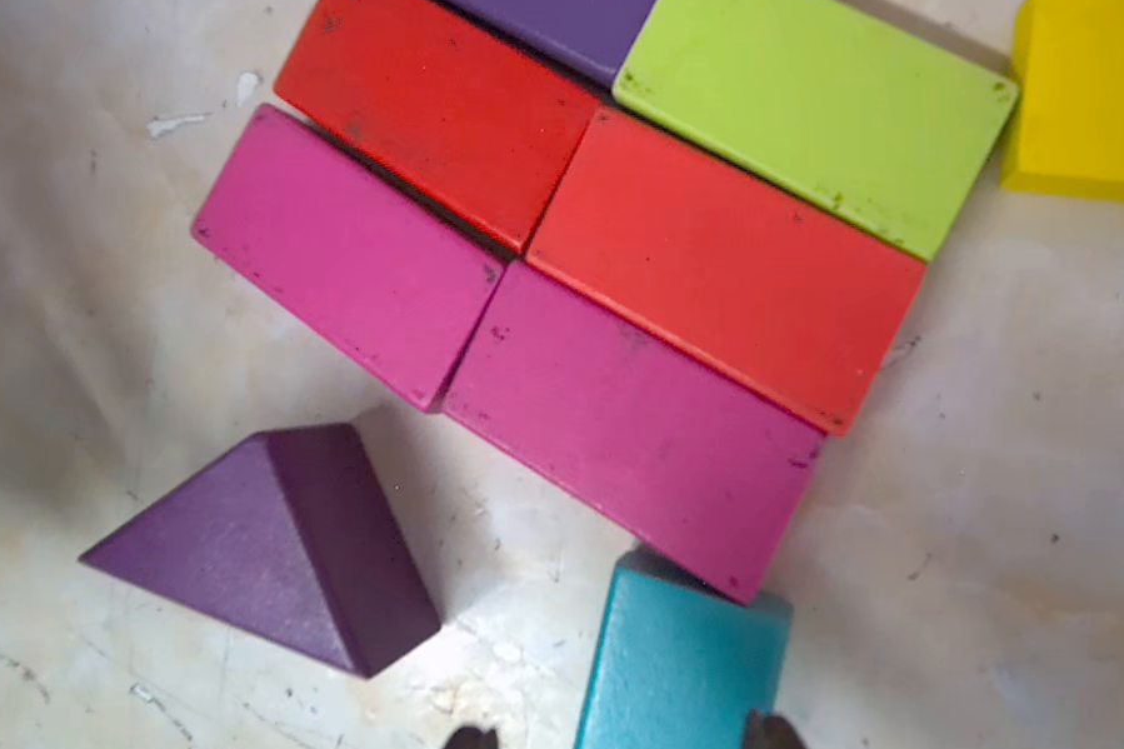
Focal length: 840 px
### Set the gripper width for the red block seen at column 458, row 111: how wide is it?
0.030 m

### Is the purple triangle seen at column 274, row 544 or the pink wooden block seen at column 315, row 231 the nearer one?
the purple triangle

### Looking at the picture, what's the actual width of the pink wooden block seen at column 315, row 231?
0.029 m

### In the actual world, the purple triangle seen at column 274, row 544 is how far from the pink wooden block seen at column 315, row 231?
0.053 m

